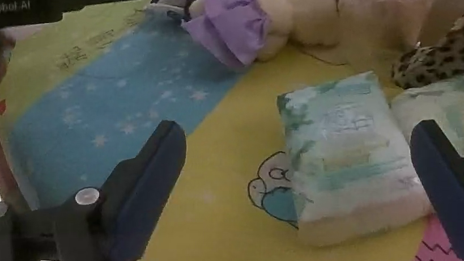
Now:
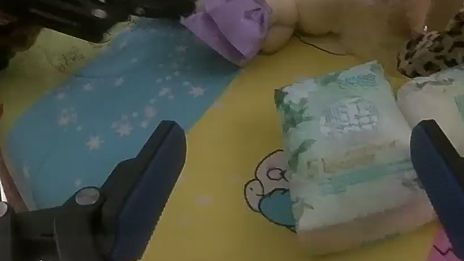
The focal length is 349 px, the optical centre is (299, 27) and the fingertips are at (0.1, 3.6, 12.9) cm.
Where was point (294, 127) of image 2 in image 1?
[296, 130]
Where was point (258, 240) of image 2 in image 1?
[260, 234]
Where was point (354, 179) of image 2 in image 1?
[351, 177]
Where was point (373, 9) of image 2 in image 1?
[370, 23]
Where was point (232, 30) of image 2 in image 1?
[232, 38]
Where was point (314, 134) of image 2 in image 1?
[314, 136]
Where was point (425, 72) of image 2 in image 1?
[417, 84]
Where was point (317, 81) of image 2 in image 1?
[317, 88]
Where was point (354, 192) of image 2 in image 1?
[351, 188]
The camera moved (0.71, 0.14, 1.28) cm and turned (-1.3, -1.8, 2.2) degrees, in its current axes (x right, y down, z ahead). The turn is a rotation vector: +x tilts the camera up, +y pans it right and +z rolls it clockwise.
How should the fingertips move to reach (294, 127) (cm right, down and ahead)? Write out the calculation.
Match in image 1: (296, 130)
Lens distortion: small
Without the rotation = (296, 130) rotated by (1.3, 1.8, -2.2) degrees = (311, 121)
Parallax in x = 311 - 294 = 17 px
Pixels from centre = 311 - 299 = 12 px
Depth = (focal length * move right - pixels from centre * move ahead) / parallax = (349 * 0.71 - 12 * 1.28) / 17 = (247.79 - 15.36) / 17 = 232.43 / 17 = 13.7 cm
Right of the camera = (x - centre x) * depth / focal length = (294 - 299) * 13.7 / 349 = -0.2 cm
Down from the camera = (y - centre y) * depth / focal length = (127 - 27) * 13.7 / 349 = 3.9 cm
From the fingertips = (right, down, depth) - fingertips = (-0.2, 3.9, 13.7) - (0.1, 3.6, 12.9) = (-0.3, 0.3, 0.8) cm
Is that point where the fingertips would close? maybe
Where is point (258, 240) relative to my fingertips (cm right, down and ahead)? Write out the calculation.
Match in image 1: (260, 234)
Lens distortion: noticeable, but triangulation still works here
Without the rotation = (260, 234) rotated by (1.3, 1.8, -2.2) degrees = (279, 224)
Parallax in x = 279 - 258 = 21 px
Pixels from centre = 279 - 299 = -20 px
Depth = (focal length * move right - pixels from centre * move ahead) / parallax = (349 * 0.71 - (-20) * 1.28) / 21 = (247.79 - (-25.6)) / 21 = 273.39 / 21 = 13.0 cm
Right of the camera ~ -1.8 cm
Down from the camera ~ 9.2 cm
From the fingertips = (right, down, depth) - fingertips = (-1.8, 9.2, 13.0) - (0.1, 3.6, 12.9) = (-1.9, 5.6, 0.1) cm
Is that point where the fingertips would close? no
